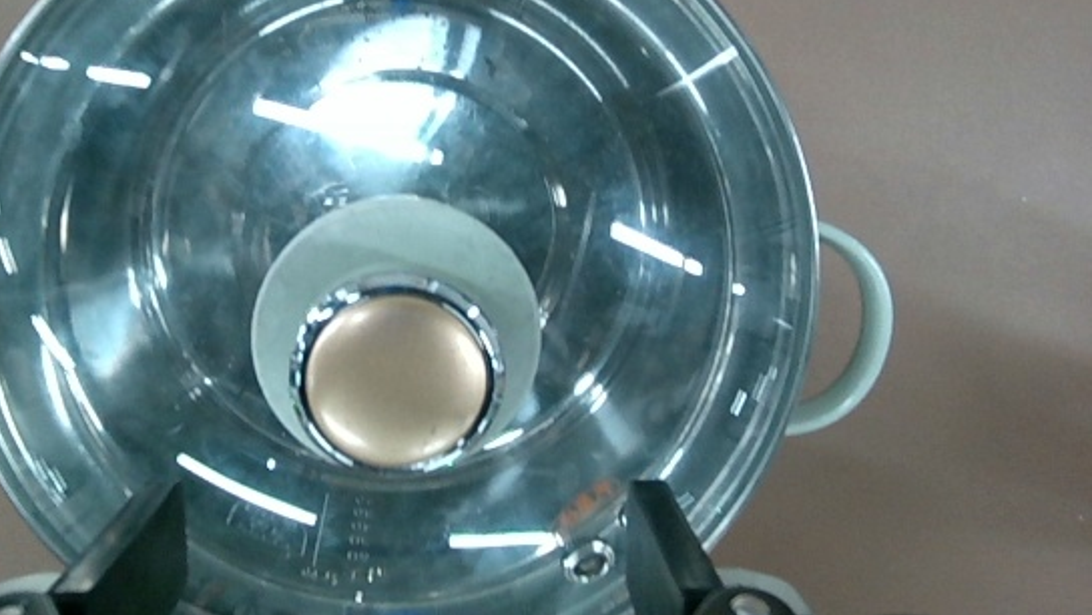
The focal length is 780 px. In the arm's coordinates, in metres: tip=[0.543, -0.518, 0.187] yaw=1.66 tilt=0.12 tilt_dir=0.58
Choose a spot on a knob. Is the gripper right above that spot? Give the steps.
Knob: pixel (398, 376)
Where the gripper would land: (407, 486)
Error right in the image ~ -0.001 m
Error up in the image ~ 0.025 m
Image right, in the arm's axes = (cos(yaw), sin(yaw)) = (cos(1.66), sin(1.66)) = (-0.089, 0.996)
Image up, in the arm's axes = (-sin(yaw), cos(yaw)) = (-0.996, -0.089)
Move = error right * image right + error up * image up = -0.001 * (-0.089, 0.996) + 0.025 * (-0.996, -0.089) = (-0.025, -0.003) m
New position = tip + move = (0.543, -0.518) + (-0.025, -0.003) = (0.518, -0.521) m
Length of the move = sqrt((-0.025)**2 + (-0.003)**2) = 0.025 m
Lined up (within 0.02 m)? 0.025 >= 0.02, so no
